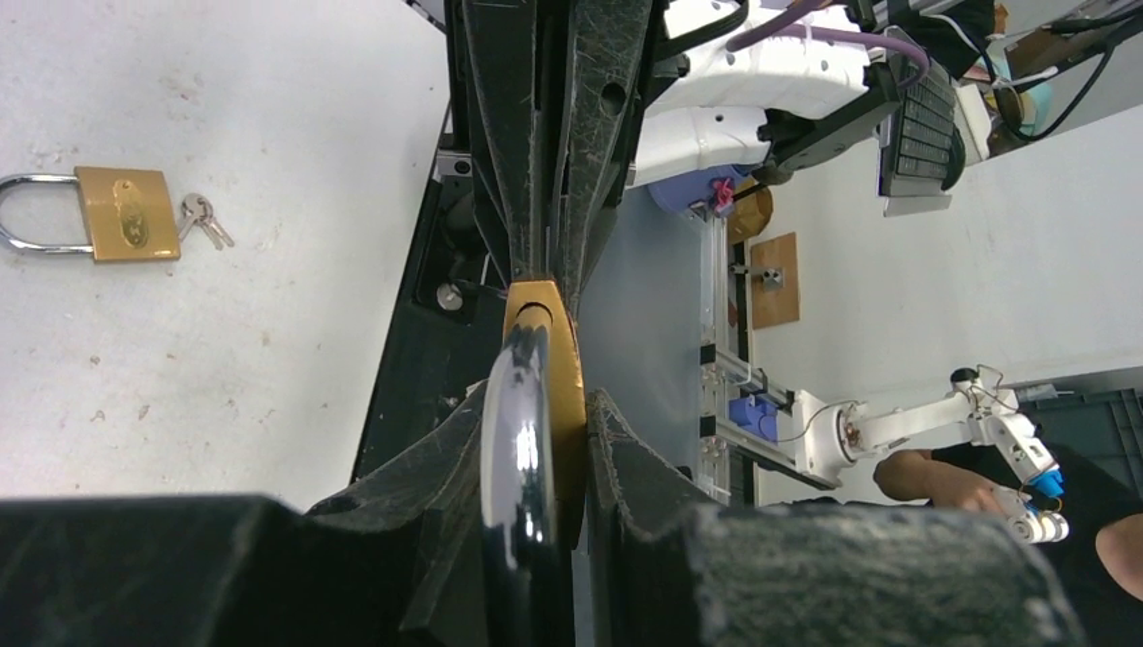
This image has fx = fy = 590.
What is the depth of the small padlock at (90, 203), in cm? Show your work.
Actual span ≈ 6.1 cm
Edges: (90, 167), (90, 254)
Apparent span = 254 − 167 = 87 px
Depth = focal length × actual span ÷ apparent span = 590 × 6.1 ÷ 87 = 41.4 cm
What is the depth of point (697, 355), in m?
0.93
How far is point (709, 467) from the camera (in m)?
0.88
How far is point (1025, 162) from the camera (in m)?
2.21
